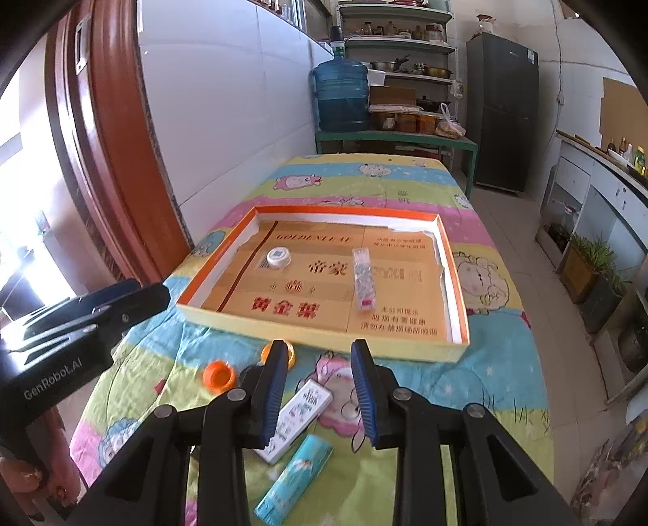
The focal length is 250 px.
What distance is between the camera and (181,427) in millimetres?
61

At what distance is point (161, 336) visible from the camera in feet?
0.824

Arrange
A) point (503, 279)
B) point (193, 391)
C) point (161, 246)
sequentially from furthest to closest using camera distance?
1. point (161, 246)
2. point (503, 279)
3. point (193, 391)

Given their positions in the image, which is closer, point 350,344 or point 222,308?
point 350,344

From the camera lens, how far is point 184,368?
22.0 cm

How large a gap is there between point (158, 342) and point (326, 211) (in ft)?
0.990

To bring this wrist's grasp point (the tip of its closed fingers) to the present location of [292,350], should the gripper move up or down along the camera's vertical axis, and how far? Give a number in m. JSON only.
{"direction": "down", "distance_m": 0.025}

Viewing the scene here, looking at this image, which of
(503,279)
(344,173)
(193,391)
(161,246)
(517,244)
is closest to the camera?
(193,391)

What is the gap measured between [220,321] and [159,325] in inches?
4.34

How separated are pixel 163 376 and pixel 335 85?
1.269 metres

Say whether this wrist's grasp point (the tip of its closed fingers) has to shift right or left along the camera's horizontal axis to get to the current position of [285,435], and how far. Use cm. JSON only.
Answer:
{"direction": "left", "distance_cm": 2.8}

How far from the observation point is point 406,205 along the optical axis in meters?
0.427

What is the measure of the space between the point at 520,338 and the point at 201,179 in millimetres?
538

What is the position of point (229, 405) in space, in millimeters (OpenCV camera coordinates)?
(-30, 40, 71)

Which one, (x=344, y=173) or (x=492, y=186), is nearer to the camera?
(x=344, y=173)

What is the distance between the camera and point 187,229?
378mm

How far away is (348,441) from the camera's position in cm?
16.4

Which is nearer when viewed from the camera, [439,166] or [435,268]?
[435,268]

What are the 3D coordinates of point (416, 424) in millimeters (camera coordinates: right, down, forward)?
(28, 42, 62)

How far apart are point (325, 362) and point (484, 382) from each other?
0.503 feet

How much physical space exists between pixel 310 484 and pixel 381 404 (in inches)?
5.11

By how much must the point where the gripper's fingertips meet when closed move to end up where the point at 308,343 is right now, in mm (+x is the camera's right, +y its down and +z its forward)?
(-13, 18, 93)

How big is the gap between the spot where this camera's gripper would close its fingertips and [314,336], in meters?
0.082

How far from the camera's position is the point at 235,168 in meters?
0.486

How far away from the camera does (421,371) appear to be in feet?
0.655

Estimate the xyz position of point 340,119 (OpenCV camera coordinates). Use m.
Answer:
(0.096, -0.803, 1.032)

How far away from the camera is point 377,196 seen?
18.15 inches
